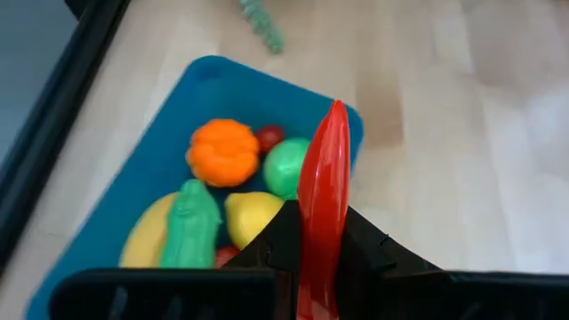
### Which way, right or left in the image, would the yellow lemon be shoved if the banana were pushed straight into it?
right

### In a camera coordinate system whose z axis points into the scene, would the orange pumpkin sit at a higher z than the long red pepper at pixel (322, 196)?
yes

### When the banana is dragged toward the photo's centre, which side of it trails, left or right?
left

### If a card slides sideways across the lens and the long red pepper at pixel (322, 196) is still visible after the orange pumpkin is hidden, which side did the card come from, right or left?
left

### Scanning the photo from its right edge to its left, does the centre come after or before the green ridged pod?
before

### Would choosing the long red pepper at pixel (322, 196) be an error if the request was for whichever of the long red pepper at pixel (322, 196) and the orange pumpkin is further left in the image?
yes

